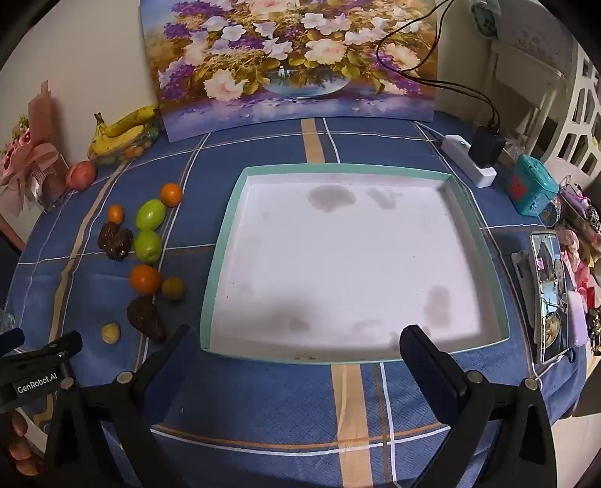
1. Say whether the flower painting at (292, 56) sits closer to the lens than the spot at pixel (113, 328) does. (yes/no)
no
2. Please tell me the depth of the spot at pixel (414, 248) as seen from the camera.
Approximately 243 mm.
3. What distance separates the spot at pixel (448, 368) from the camera?
The spot at pixel (448, 368) sits about 62 mm away.
4. So how much further back is the power strip at (469, 160) than the spot at pixel (247, 305), then?
I'd say 87 mm.
5. How far does the camera sit from the spot at pixel (367, 266)?
It's 234 mm away.
